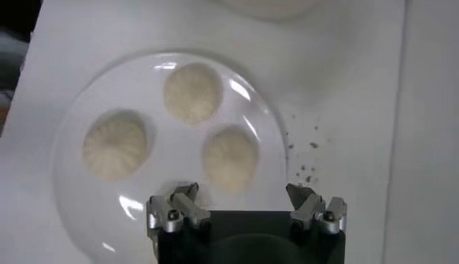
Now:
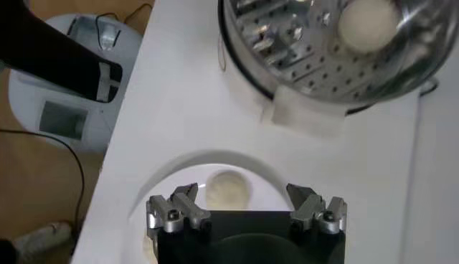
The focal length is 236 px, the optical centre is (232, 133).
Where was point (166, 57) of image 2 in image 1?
out of view
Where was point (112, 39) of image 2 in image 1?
out of view
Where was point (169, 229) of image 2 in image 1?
on the gripper
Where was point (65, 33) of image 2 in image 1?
out of view
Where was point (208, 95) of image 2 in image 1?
out of view
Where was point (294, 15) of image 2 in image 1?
out of view
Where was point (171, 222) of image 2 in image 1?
on the gripper
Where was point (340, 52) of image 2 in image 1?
out of view
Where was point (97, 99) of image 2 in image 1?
hidden
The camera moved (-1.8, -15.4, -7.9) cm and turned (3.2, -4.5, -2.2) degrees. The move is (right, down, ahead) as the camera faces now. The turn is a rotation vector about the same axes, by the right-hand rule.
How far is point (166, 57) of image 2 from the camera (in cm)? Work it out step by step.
Match in image 1: out of view, so can't triangulate
Depth ≈ 46.5 cm
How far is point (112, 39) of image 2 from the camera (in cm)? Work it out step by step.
Match in image 1: out of view, so can't triangulate
Depth ≈ 100.7 cm
